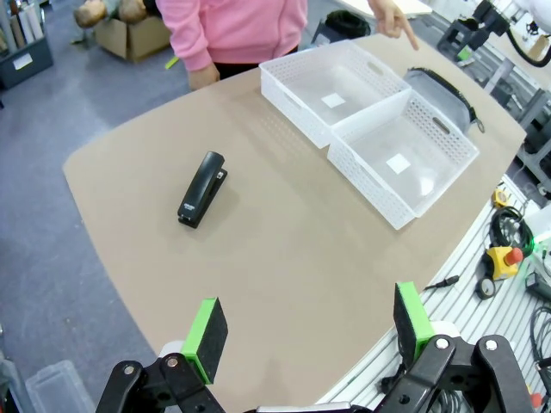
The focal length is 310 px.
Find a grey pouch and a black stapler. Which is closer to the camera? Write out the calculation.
Grey pouch: at (441, 94), depth ≈ 67.2 cm
Black stapler: at (209, 176), depth ≈ 46.9 cm
Comparison: 46.9 < 67.2
Closer to the camera: black stapler
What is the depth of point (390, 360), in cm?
54.1
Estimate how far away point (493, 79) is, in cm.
185.0
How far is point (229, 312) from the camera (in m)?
0.425
